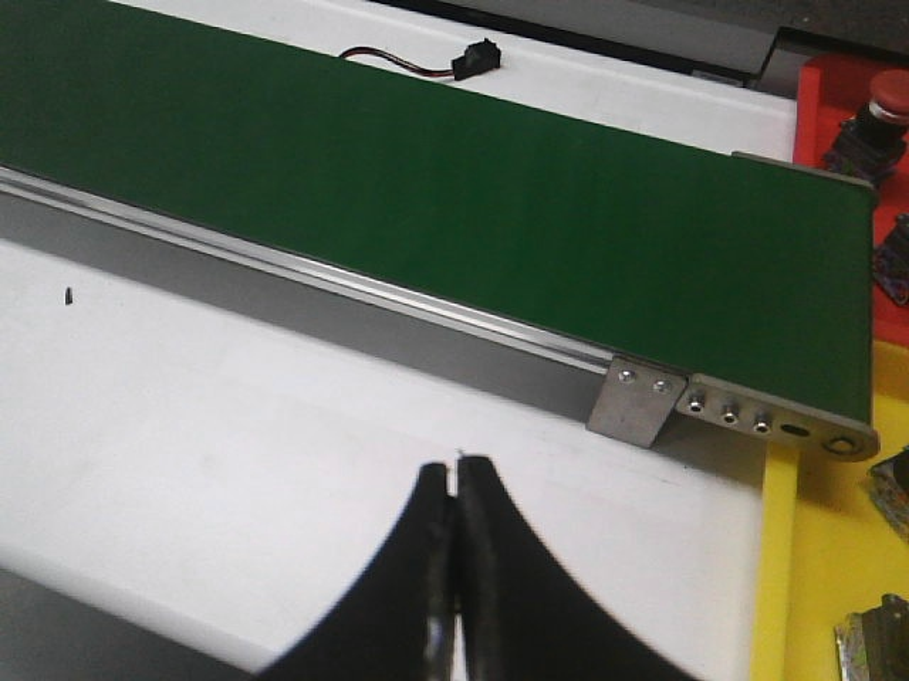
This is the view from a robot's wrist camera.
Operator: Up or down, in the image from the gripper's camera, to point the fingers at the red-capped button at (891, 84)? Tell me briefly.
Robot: Up, toward the red-capped button at (891, 84).
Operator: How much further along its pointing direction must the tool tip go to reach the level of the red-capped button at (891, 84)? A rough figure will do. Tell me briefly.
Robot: Around 34 cm to go.
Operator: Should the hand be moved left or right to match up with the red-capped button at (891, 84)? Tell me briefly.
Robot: The answer is right.
